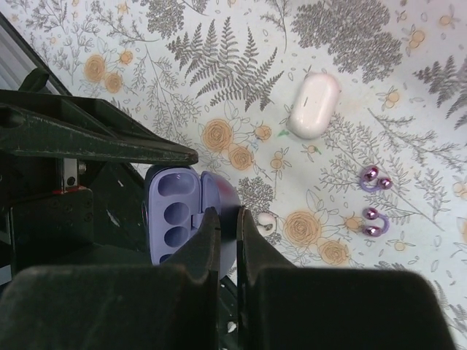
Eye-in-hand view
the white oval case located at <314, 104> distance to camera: 11 inches
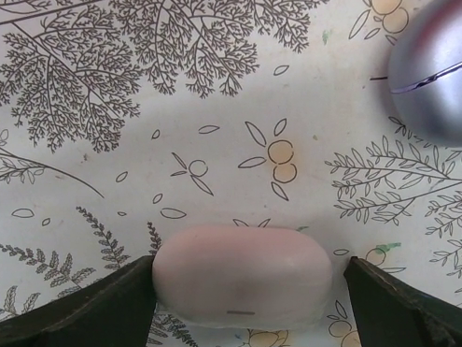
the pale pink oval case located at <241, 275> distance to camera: 5 inches
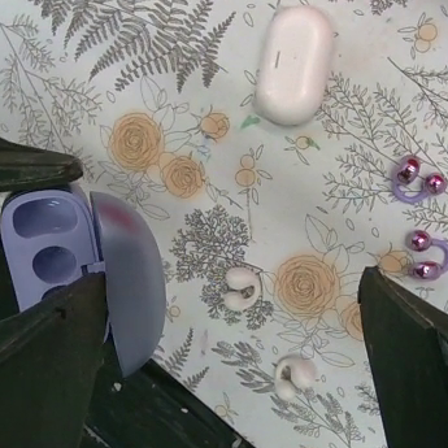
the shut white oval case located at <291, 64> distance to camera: 11 inches
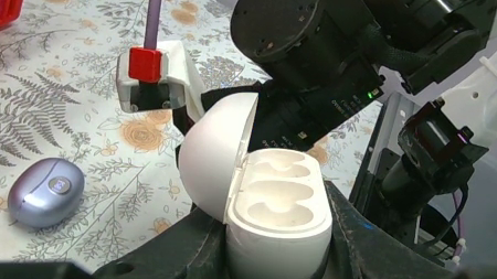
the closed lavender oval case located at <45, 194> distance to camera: 13 inches
